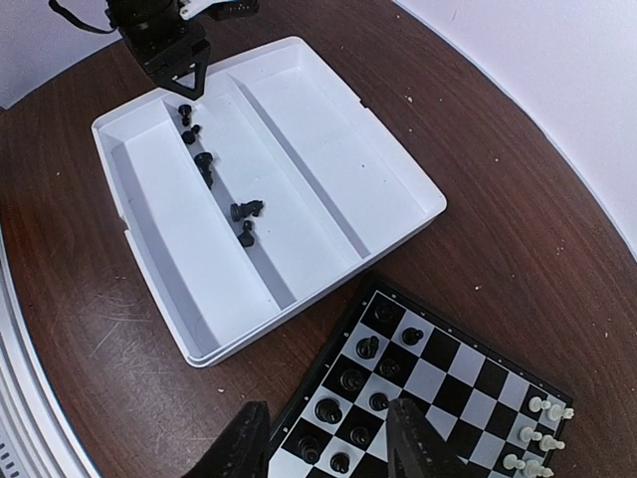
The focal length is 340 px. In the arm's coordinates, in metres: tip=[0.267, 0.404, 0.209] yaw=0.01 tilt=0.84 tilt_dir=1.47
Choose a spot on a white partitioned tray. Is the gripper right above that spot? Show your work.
White partitioned tray: at (295, 143)
Going straight down, the gripper lands at: (301, 392)
Error right in the image ~ -0.011 m
Error up in the image ~ 0.248 m
Image right, in the arm's axes = (cos(yaw), sin(yaw)) = (cos(0.01), sin(0.01)) = (1.000, 0.010)
Image up, in the arm's axes = (-sin(yaw), cos(yaw)) = (-0.010, 1.000)
Move = error right * image right + error up * image up = -0.011 * (1.000, 0.010) + 0.248 * (-0.010, 1.000) = (-0.013, 0.248) m
Target = tip + move = (0.267, 0.404) + (-0.013, 0.248) = (0.254, 0.652) m
Length of the move = sqrt((-0.013)**2 + 0.248**2) = 0.248 m
Lined up (within 0.02 m)? 0.248 >= 0.02, so no
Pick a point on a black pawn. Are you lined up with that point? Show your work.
Black pawn: at (328, 412)
Going straight down, the gripper lands at: (301, 392)
Error right in the image ~ 0.022 m
Error up in the image ~ -0.016 m
Image right, in the arm's axes = (cos(yaw), sin(yaw)) = (cos(0.01), sin(0.01)) = (1.000, 0.010)
Image up, in the arm's axes = (-sin(yaw), cos(yaw)) = (-0.010, 1.000)
Move = error right * image right + error up * image up = 0.022 * (1.000, 0.010) + (-0.016) * (-0.010, 1.000) = (0.022, -0.016) m
Target = tip + move = (0.267, 0.404) + (0.022, -0.016) = (0.289, 0.388) m
Length of the move = sqrt(0.022**2 + (-0.016)**2) = 0.027 m
Lined up (within 0.02 m)? 0.027 >= 0.02, so no
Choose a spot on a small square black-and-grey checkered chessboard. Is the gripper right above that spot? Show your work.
Small square black-and-grey checkered chessboard: at (472, 393)
Going straight down, the gripper lands at: (301, 392)
Error right in the image ~ 0.156 m
Error up in the image ~ -0.013 m
Image right, in the arm's axes = (cos(yaw), sin(yaw)) = (cos(0.01), sin(0.01)) = (1.000, 0.010)
Image up, in the arm's axes = (-sin(yaw), cos(yaw)) = (-0.010, 1.000)
Move = error right * image right + error up * image up = 0.156 * (1.000, 0.010) + (-0.013) * (-0.010, 1.000) = (0.156, -0.011) m
Target = tip + move = (0.267, 0.404) + (0.156, -0.011) = (0.423, 0.393) m
Length of the move = sqrt(0.156**2 + (-0.011)**2) = 0.156 m
Lined up (within 0.02 m)? 0.156 >= 0.02, so no
